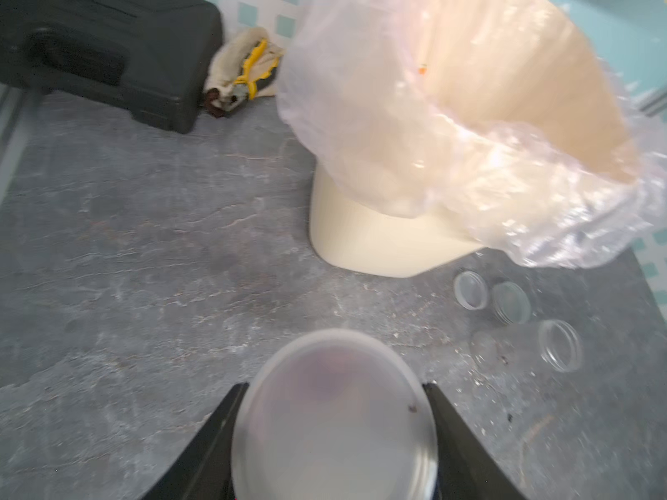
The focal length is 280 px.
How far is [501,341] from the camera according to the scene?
0.43m

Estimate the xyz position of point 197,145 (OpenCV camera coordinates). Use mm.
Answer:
(-187, -136, 381)

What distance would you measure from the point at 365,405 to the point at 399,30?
6.72 inches

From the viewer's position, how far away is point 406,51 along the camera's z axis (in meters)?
0.14

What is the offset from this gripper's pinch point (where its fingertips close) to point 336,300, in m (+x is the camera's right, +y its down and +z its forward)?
(0.004, 0.014, 0.274)

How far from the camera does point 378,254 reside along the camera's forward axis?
0.29 meters

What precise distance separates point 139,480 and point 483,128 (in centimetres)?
37.3

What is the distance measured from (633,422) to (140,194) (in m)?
0.81

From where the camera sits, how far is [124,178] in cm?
33.7

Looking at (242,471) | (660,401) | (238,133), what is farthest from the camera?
(660,401)

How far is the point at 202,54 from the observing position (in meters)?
0.36

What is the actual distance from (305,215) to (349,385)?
0.33m

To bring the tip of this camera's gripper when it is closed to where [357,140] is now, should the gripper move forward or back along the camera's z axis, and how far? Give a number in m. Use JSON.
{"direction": "forward", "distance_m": 0.083}

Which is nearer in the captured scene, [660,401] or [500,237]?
[500,237]

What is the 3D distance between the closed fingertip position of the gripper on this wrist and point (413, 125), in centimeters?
12.9

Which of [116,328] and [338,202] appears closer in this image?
[338,202]

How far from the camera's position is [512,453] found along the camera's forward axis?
1.240 feet

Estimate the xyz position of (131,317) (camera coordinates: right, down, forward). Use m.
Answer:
(-0.211, 0.065, 0.294)

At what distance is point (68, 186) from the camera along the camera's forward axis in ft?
1.03

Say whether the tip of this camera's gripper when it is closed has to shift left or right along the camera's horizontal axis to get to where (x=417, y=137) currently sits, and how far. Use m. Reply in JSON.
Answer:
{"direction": "right", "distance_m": 0.045}

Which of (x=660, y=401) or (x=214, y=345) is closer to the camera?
(x=214, y=345)

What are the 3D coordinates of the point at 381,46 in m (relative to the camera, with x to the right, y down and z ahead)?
(0.025, -0.101, 0.145)

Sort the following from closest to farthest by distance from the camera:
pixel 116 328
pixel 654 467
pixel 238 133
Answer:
1. pixel 116 328
2. pixel 238 133
3. pixel 654 467

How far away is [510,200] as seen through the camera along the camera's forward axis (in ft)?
0.51

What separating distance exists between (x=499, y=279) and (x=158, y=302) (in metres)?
0.50

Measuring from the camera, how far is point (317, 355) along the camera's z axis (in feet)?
0.27

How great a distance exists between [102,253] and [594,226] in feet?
1.43
